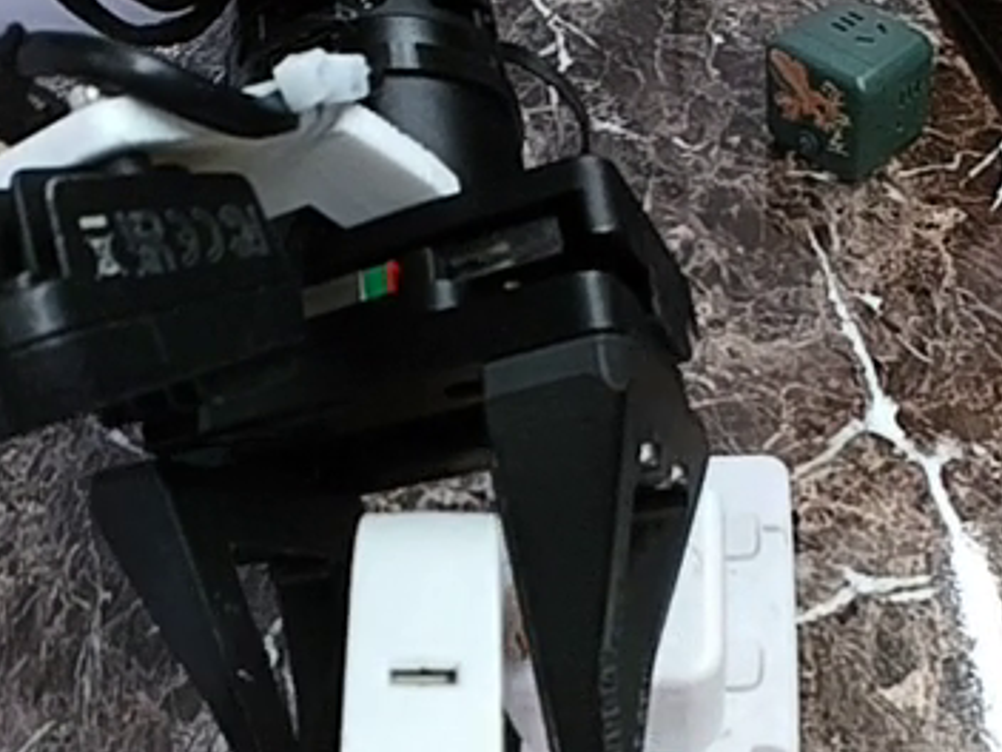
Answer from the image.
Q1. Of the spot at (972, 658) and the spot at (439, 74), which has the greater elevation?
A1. the spot at (439, 74)

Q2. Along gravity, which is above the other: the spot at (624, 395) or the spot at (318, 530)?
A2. the spot at (624, 395)

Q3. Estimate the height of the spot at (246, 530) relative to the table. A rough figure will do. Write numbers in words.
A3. sixteen centimetres

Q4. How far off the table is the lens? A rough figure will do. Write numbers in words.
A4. thirty centimetres

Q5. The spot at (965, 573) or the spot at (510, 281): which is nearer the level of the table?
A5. the spot at (965, 573)

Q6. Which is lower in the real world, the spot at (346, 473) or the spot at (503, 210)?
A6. the spot at (346, 473)

